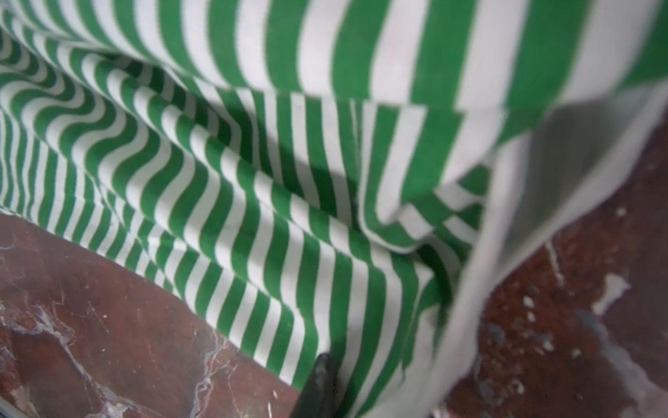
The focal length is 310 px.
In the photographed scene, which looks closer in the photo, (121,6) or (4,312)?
(121,6)

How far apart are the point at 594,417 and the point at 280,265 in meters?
0.092

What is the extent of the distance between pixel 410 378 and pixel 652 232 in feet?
0.207

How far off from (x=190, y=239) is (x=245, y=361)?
5.6 centimetres

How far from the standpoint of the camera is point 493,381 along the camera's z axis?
0.086m

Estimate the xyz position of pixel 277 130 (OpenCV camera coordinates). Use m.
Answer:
(-0.016, -0.021, 0.089)

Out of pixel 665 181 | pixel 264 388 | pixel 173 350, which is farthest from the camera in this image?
pixel 173 350

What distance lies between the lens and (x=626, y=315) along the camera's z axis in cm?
6.7

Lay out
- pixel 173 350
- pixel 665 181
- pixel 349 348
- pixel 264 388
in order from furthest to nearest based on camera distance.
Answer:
pixel 173 350, pixel 264 388, pixel 349 348, pixel 665 181

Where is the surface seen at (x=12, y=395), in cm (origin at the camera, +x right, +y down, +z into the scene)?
(-24.7, 13.4, 26.5)

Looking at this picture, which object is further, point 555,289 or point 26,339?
point 26,339

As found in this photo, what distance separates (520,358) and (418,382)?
28mm

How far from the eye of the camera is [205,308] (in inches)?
4.71

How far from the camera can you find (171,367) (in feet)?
0.508

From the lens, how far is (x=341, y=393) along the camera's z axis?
3.41 inches

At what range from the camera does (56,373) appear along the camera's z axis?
0.216m

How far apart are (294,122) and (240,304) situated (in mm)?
64

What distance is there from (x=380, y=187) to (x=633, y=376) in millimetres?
73

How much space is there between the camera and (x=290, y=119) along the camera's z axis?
85 millimetres

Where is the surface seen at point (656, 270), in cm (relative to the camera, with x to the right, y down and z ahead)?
(7.0, 1.2, 6.2)

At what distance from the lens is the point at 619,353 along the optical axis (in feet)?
0.230

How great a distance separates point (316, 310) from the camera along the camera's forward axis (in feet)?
0.302

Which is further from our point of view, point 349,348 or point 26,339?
point 26,339
